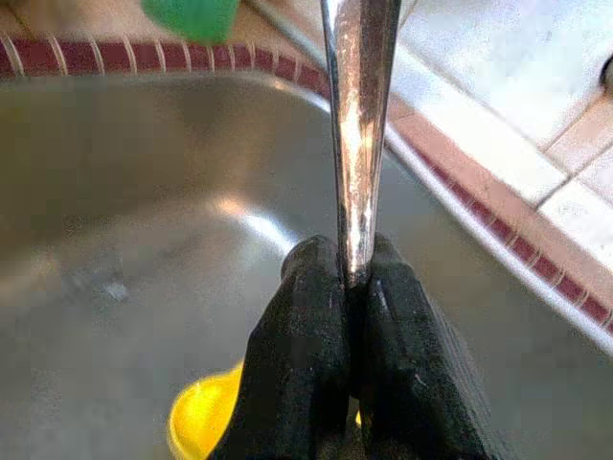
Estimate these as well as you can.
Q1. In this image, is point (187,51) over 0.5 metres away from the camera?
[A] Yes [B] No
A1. B

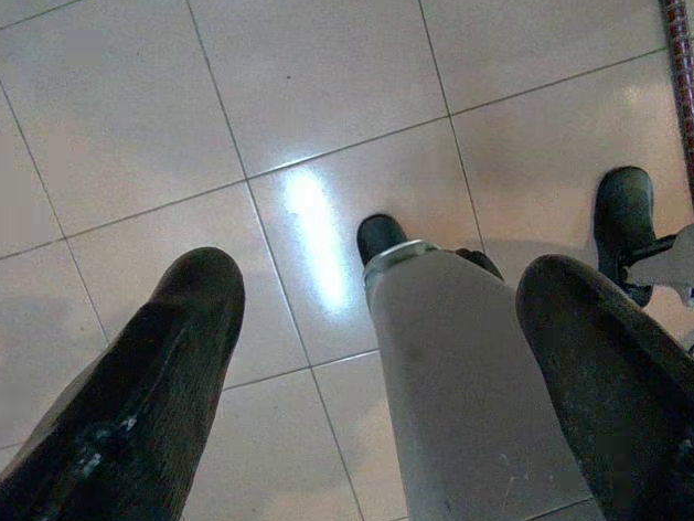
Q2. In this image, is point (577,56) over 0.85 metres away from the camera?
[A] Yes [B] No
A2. B

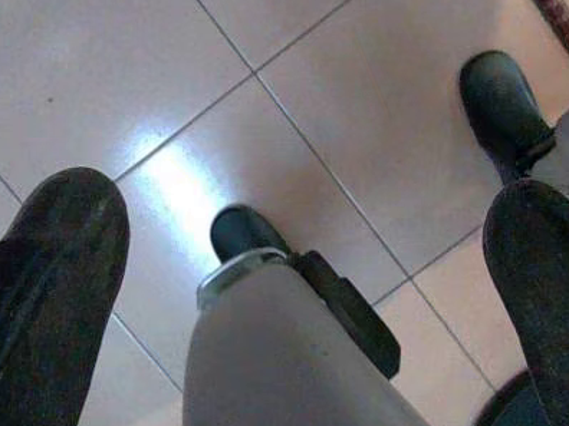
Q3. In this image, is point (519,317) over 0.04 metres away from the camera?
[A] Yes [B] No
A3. A

